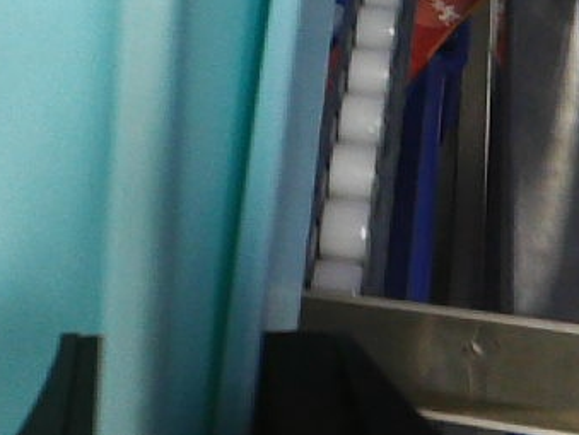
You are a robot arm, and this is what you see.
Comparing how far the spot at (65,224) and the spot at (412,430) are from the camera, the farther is the spot at (65,224).
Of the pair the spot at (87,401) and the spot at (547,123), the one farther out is the spot at (547,123).
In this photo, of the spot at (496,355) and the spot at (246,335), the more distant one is the spot at (496,355).
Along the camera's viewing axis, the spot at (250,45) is 11.0 centimetres out.
